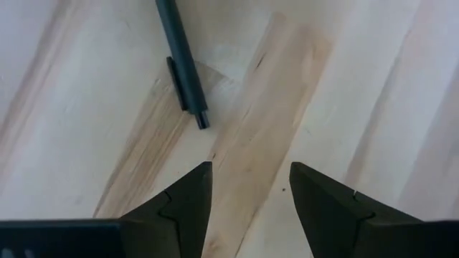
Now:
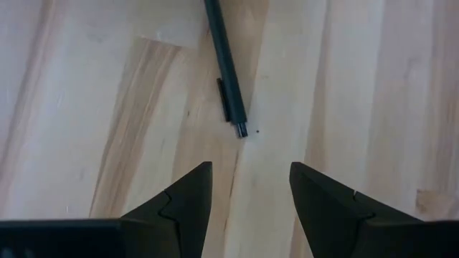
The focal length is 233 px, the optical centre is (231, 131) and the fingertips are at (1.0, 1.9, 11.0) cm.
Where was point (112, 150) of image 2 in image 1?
[118, 181]
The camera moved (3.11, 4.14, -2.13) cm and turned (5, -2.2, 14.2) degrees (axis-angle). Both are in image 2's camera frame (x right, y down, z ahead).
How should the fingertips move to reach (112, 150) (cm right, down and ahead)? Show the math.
In image 1: (118, 181)
Lens distortion: small
Without the rotation = (118, 181) rotated by (-5, 2.2, -14.2) degrees = (144, 227)
Shift in y = 227 - 150 = 77 px
Pixels from centre = 227 - 131 = 96 px
Depth = (focal length × move down - pixels from centre × move ahead) / shift = (233 × 4.14 - 96 × (-2.13)) / 77 = (964.62 - (-204.48)) / 77 = 1169.1 / 77 = 15.2 cm
Right of the camera = (x - centre x) × depth / focal length = (112 - 231) × 15.2 / 233 = -7.8 cm
Down from the camera = (y - centre y) × depth / focal length = (150 - 131) × 15.2 / 233 = 1.2 cm
From the fingertips = (right, down, depth) - fingertips = (-7.8, 1.2, 15.2) - (1.0, 1.9, 11.0) = (-8.8, -0.7, 4.2) cm
If I closed now, would that point be between the fingertips? no
